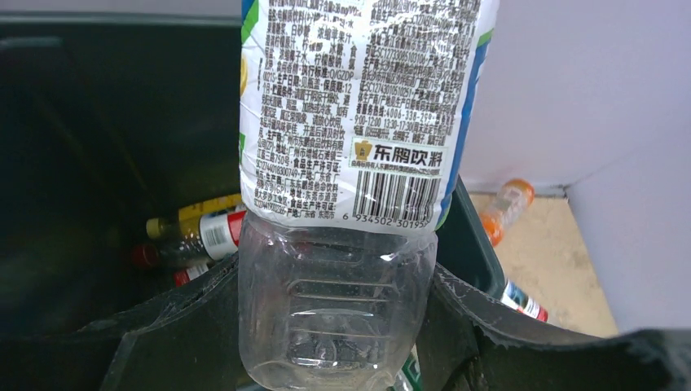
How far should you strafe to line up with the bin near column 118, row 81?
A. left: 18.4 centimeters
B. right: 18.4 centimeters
A

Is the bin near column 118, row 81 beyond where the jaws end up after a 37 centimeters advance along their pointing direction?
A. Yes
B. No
B

